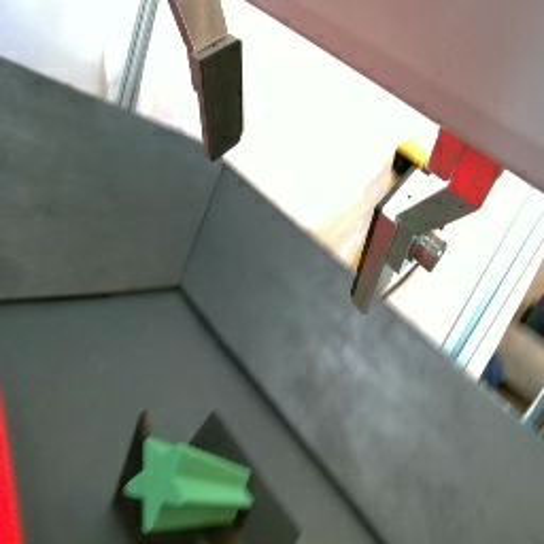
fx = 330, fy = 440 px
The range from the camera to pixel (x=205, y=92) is fourteen centimetres.
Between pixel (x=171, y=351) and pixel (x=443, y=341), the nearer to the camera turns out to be pixel (x=171, y=351).
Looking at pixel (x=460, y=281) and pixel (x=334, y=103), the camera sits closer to pixel (x=460, y=281).
